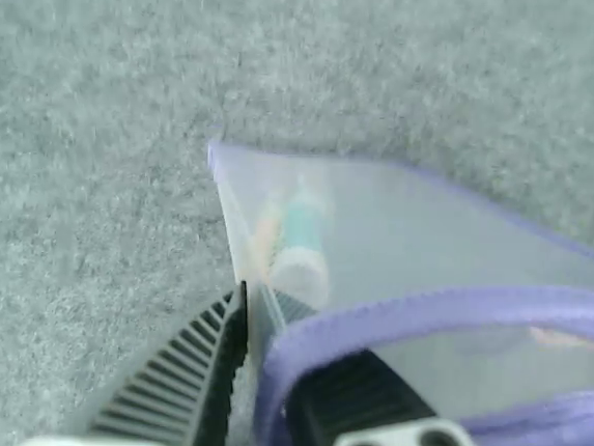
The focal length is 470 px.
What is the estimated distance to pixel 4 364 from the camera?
254 millimetres

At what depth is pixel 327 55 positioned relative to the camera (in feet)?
1.021

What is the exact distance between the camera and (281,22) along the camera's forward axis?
1.015 feet

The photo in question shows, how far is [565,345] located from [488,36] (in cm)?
21.1

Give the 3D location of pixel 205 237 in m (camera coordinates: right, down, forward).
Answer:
(-0.055, 0.008, 0.281)

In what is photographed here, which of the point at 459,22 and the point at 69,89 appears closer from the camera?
the point at 69,89

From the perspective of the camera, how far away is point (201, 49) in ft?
0.978

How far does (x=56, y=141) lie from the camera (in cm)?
27.6

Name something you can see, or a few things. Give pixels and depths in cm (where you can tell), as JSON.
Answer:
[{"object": "white cap", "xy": [300, 250]}, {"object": "pouch", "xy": [422, 250], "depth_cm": 27.9}]

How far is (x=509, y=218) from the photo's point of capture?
309mm

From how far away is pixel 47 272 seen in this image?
10.41 inches

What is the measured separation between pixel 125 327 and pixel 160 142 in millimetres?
111

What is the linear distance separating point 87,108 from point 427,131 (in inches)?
8.53

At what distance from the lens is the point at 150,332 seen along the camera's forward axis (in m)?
0.268

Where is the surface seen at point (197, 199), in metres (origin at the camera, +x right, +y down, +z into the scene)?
(-0.061, -0.014, 0.283)

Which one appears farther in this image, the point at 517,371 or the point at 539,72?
the point at 539,72

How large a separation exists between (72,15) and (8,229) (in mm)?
137

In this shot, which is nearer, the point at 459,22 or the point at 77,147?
the point at 77,147
